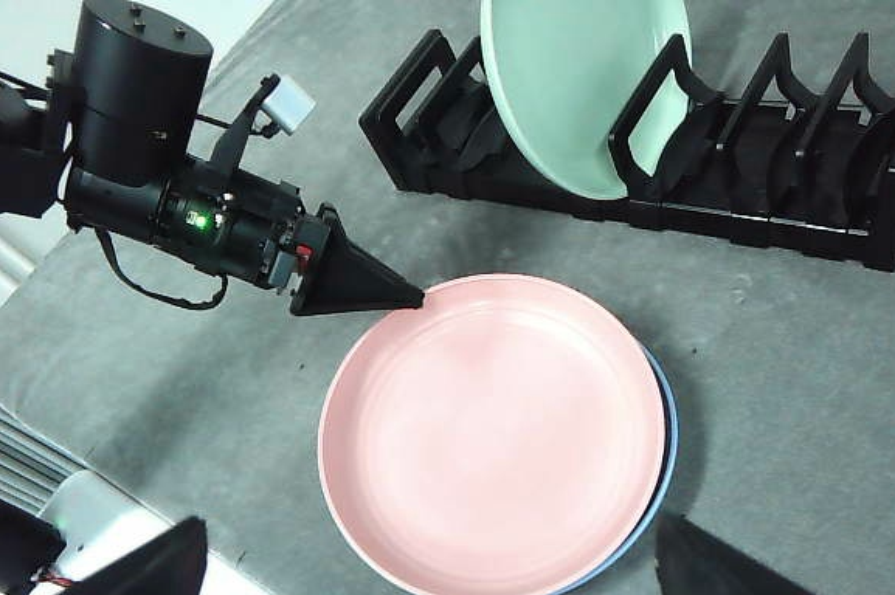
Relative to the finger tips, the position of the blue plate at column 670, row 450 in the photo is higher.
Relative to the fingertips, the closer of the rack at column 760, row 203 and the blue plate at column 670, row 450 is the blue plate.
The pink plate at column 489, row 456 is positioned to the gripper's right.
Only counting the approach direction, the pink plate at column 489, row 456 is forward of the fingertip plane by 11.2 inches.
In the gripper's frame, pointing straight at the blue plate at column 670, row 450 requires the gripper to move down.
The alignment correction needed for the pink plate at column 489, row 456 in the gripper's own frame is 1.4 inches to the right and 5.4 inches down.
